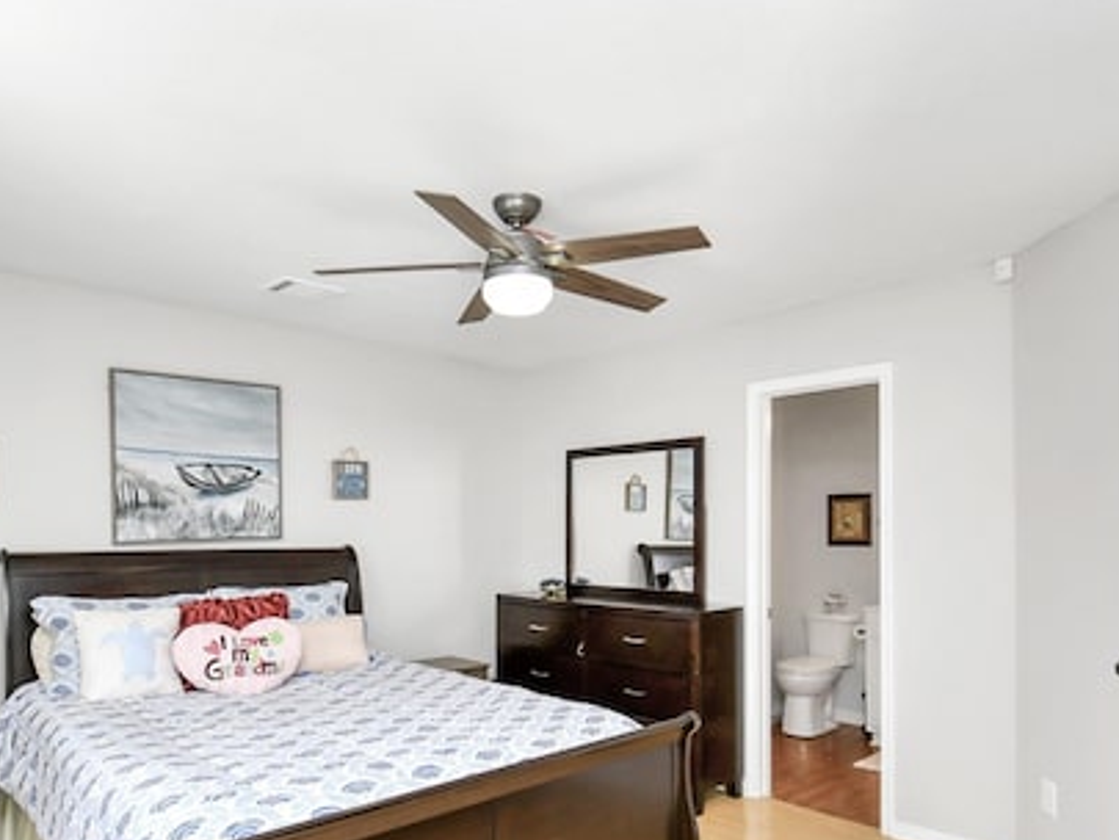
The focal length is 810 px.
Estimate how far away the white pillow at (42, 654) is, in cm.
330.9
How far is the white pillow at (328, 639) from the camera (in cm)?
378.5
